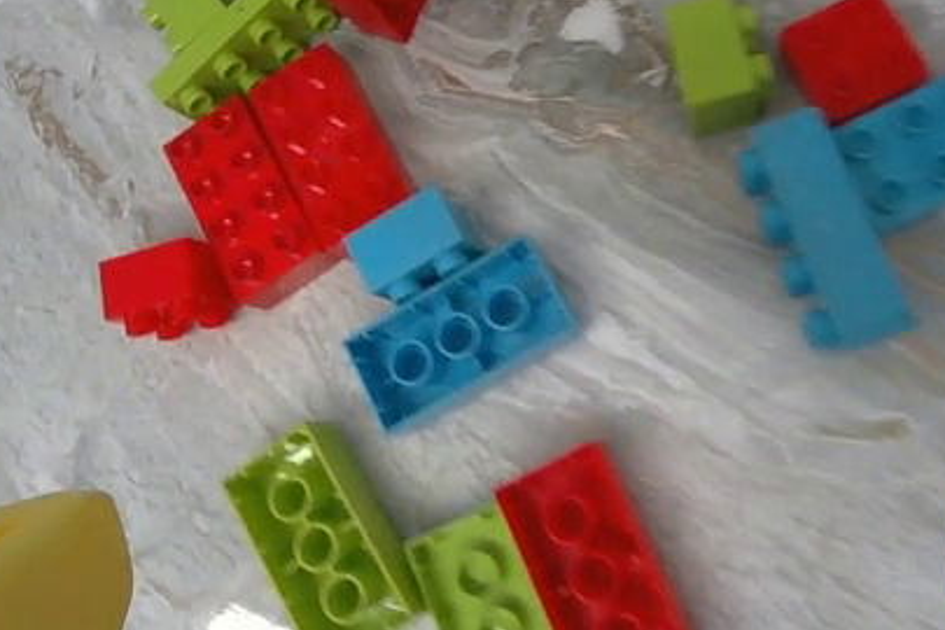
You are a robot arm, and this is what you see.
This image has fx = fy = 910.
Determine whether the gripper is lined up with the loose legos seen at (458, 323) to a tolerance of 40 millimetres. True or false?
False.
What is the projected distance from the fingertips to the loose legos seen at (458, 323) along the approach direction? (in mm) Roughly is fine.
Approximately 156 millimetres.
